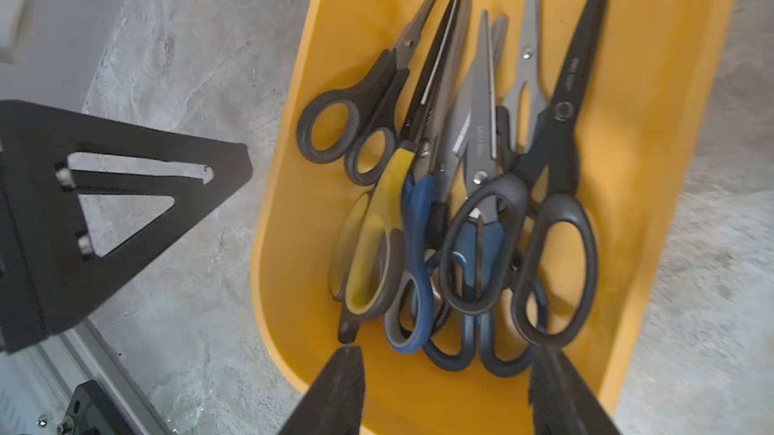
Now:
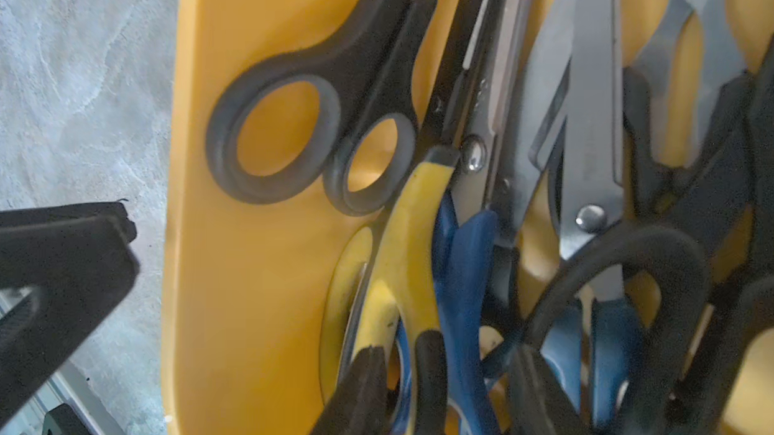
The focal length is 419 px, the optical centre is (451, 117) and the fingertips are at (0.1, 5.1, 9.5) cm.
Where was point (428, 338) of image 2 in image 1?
[396, 231]
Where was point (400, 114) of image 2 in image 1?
[387, 128]
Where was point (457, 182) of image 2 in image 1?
[416, 163]
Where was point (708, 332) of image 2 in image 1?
[530, 230]
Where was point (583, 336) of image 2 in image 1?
[477, 244]
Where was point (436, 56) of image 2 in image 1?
[408, 98]
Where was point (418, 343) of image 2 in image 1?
[392, 233]
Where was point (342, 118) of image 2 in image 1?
[359, 125]
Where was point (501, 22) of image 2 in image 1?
[441, 83]
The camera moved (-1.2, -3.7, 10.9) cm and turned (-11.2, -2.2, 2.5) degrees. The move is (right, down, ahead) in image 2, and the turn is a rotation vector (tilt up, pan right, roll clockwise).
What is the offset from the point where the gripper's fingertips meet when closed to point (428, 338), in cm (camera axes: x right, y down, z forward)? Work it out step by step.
Match in image 1: (396, 231)
Lens distortion: small
Corrected for the turn = (396, 231) rotated by (11.2, 2.2, -2.5) degrees = (417, 148)
Shift in y = 148 - 338 = -190 px
Pixels from centre = 148 - 117 = 31 px
Depth = (focal length * move down - pixels from centre * move ahead) / shift = (419 * (-3.7) - 31 * 10.9) / (-190) = (-1550.3 - 337.9) / (-190) = -1888.2 / (-190) = 9.9 cm
Right of the camera ≈ -0.5 cm
Down from the camera ≈ 4.9 cm
From the fingertips = (right, down, depth) - fingertips = (-0.5, 4.9, 9.9) - (0.1, 5.1, 9.5) = (-0.6, -0.2, 0.4) cm
Between the fingers? yes
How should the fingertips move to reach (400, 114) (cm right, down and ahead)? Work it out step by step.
Match in image 1: (387, 128)
Lens distortion: small
Corrected for the turn = (387, 128) rotated by (11.2, 2.2, -2.5) degrees = (401, 48)
Shift in y = 48 - 114 = -66 px
Pixels from centre = 48 - 117 = -69 px
Depth = (focal length * move down - pixels from centre * move ahead) / shift = (419 * (-3.7) - (-69) * 10.9) / (-66) = (-1550.3 - (-752.1)) / (-66) = -798.2 / (-66) = 12.1 cm
Right of the camera = (x - centre x) * depth / focal length = (400 - 451) * 12.1 / 419 = -1.5 cm
Down from the camera = (y - centre y) * depth / focal length = (114 - 117) * 12.1 / 419 = -0.1 cm
From the fingertips = (right, down, depth) - fingertips = (-1.5, -0.1, 12.1) - (0.1, 5.1, 9.5) = (-1.6, -5.2, 2.6) cm
Between the fingers? no
